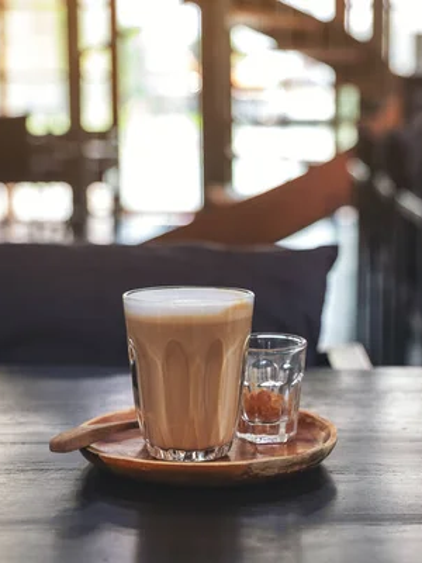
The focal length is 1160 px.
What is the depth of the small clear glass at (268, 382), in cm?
103.2
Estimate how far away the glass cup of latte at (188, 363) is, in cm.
93.5
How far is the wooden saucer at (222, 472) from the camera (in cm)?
90.9
